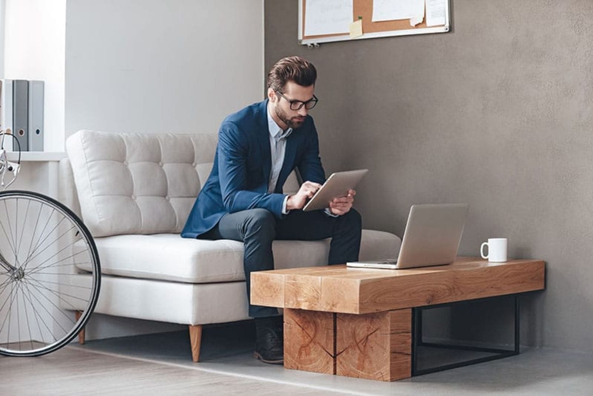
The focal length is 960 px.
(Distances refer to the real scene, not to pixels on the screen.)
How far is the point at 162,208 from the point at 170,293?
2.09 feet

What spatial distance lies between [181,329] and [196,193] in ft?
2.31

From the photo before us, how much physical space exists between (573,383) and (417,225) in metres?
0.74

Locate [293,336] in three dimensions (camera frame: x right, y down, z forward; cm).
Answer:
(-1, 50, 346)

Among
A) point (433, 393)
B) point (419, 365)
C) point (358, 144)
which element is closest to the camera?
point (433, 393)

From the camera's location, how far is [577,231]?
152 inches

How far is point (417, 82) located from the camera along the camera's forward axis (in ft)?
14.3

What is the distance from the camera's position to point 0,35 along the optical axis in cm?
442

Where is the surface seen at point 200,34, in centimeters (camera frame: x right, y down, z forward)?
(-47, -81, 474)

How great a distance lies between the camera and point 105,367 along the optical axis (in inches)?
137

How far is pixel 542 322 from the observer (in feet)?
13.1

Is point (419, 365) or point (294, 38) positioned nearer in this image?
point (419, 365)

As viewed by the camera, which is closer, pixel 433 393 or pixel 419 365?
pixel 433 393

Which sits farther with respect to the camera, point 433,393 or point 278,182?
point 278,182

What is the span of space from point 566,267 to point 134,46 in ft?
7.07

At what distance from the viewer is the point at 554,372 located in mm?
3410

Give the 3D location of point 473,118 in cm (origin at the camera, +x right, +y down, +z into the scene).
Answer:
(77, -34, 416)

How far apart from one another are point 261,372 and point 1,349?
1031 millimetres

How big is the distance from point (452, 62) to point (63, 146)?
1740 mm

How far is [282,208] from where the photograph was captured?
12.0 feet

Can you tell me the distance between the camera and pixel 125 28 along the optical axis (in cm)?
441

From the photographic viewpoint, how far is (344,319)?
3.35 metres

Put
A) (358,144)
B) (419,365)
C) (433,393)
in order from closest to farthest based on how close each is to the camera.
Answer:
1. (433,393)
2. (419,365)
3. (358,144)
